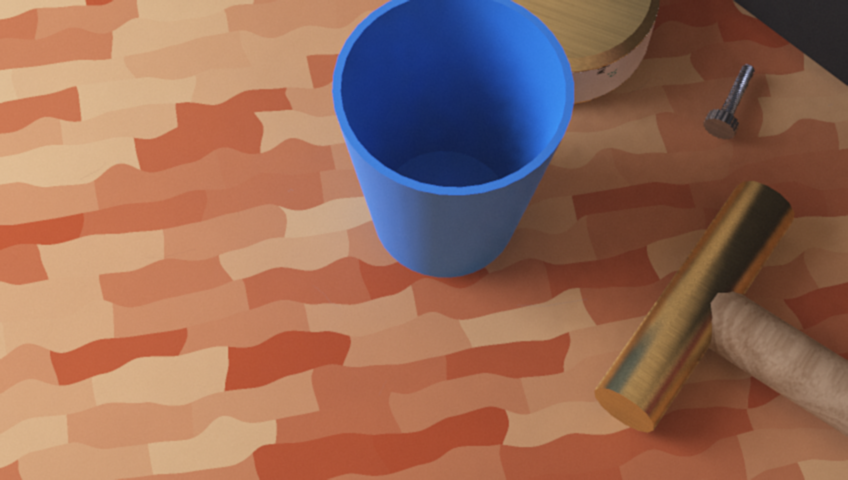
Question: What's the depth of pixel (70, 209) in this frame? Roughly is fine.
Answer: 23 in

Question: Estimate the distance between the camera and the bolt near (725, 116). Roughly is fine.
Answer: 23 in

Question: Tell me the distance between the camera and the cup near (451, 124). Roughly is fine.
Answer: 22 in

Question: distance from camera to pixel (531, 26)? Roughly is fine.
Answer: 20 in

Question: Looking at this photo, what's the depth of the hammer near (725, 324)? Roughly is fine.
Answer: 21 in

